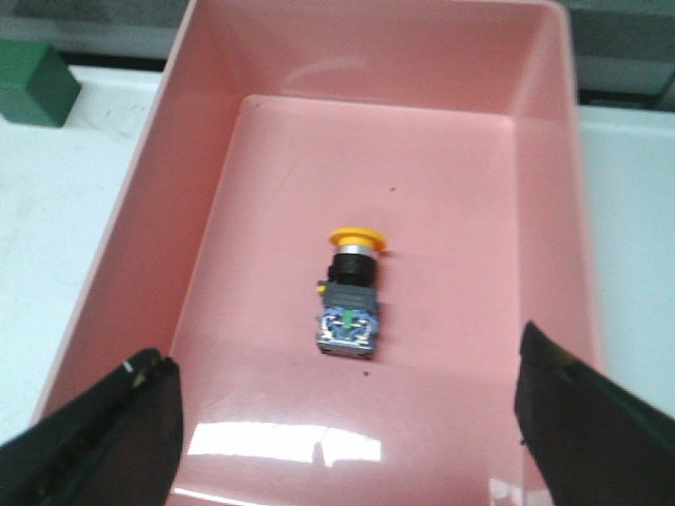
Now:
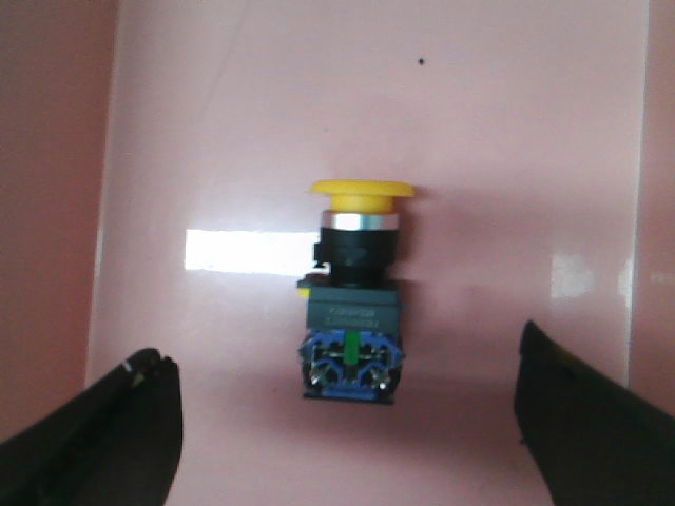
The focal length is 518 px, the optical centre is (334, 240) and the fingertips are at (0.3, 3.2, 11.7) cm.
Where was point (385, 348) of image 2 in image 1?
[367, 320]
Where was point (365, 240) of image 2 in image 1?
[359, 259]
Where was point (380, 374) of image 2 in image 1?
[363, 335]
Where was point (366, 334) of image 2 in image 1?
[356, 311]
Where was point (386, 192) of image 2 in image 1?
[372, 235]
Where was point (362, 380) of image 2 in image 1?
[352, 337]
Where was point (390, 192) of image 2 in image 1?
[375, 236]
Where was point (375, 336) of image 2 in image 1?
[362, 313]
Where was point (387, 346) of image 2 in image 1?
[368, 319]
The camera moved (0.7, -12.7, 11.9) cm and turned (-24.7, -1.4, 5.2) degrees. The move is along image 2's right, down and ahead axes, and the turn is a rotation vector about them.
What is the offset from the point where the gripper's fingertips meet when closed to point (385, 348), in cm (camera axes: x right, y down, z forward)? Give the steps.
In image 1: (367, 320)
Lens distortion: small
Without the rotation = (367, 320) rotated by (24.7, 1.4, -5.2) degrees = (378, 88)
Parallax in y = 88 - 348 = -260 px
Pixels from centre = 88 - 240 = -152 px
Depth = (focal length · move down - pixels from centre · move ahead) / parallax = (518 · (-12.7) - (-152) · 11.9) / (-260) = (-6578.6 - (-1808.8)) / (-260) = -4769.8 / (-260) = 18.3 cm
Right of the camera = (x - centre x) · depth / focal length = (385 - 334) · 18.3 / 518 = 1.8 cm
Down from the camera = (y - centre y) · depth / focal length = (348 - 240) · 18.3 / 518 = 3.8 cm
From the fingertips = (right, down, depth) - fingertips = (1.8, 3.8, 18.3) - (0.3, 3.2, 11.7) = (1.5, 0.6, 6.6) cm
Is that point where the fingertips would close? no
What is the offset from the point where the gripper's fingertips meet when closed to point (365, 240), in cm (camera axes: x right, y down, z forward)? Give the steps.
In image 1: (359, 259)
Lens distortion: small
Without the rotation = (359, 259) rotated by (24.7, 1.4, -5.2) degrees = (365, 21)
Parallax in y = 21 - 240 = -219 px
Pixels from centre = 21 - 240 = -219 px
Depth = (focal length · move down - pixels from centre · move ahead) / parallax = (518 · (-12.7) - (-219) · 11.9) / (-219) = (-6578.6 - (-2606.1)) / (-219) = -3972.5 / (-219) = 18.1 cm
Right of the camera = (x - centre x) · depth / focal length = (365 - 334) · 18.1 / 518 = 1.1 cm
Down from the camera = (y - centre y) · depth / focal length = (240 - 240) · 18.1 / 518 = 0.0 cm
From the fingertips = (right, down, depth) - fingertips = (1.1, 0.0, 18.1) - (0.3, 3.2, 11.7) = (0.8, -3.2, 6.4) cm
Is that point where the fingertips would close? no
